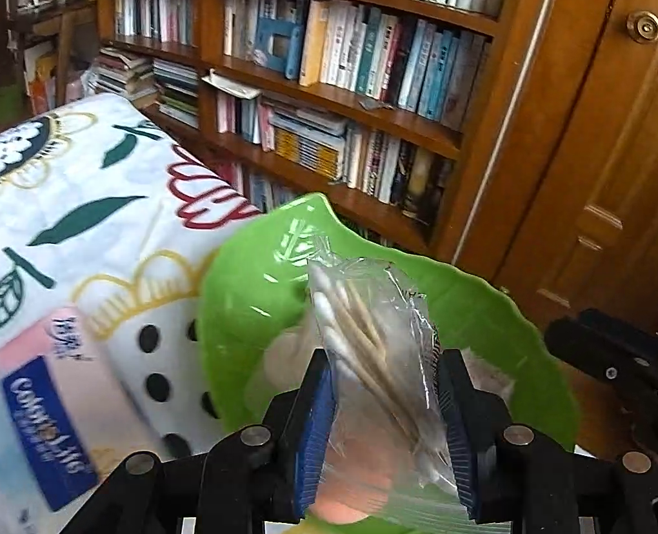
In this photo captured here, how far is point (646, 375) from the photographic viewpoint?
0.107 m

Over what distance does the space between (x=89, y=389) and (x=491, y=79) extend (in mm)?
678

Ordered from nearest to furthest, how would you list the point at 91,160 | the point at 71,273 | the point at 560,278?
the point at 71,273 < the point at 91,160 < the point at 560,278

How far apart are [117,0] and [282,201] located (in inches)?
45.55

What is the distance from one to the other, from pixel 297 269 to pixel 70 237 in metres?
0.197

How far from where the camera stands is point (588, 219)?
794mm

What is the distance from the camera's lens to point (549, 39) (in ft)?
2.106

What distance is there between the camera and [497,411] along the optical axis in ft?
0.282

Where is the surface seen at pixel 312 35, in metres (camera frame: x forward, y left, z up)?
(0.779, 0.053, 0.512)

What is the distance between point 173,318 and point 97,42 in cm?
176.3

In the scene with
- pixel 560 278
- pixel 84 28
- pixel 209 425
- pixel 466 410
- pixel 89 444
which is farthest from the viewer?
pixel 84 28

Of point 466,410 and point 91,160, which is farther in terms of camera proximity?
point 91,160

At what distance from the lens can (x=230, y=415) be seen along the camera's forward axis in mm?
164

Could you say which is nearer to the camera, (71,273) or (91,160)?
(71,273)

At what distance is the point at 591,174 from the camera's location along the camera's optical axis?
28.91 inches

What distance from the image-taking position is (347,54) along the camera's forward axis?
2.644ft

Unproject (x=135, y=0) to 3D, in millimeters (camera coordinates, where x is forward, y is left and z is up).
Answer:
(1152, 797, 1001)

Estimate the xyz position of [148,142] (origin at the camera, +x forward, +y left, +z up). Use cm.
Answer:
(38.2, 19.7, 13.0)

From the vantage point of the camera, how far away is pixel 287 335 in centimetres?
17.9

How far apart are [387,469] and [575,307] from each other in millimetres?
1062

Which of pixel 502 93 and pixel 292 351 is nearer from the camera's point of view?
pixel 292 351

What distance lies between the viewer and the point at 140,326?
0.234 metres

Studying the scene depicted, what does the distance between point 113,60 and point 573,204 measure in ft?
5.482
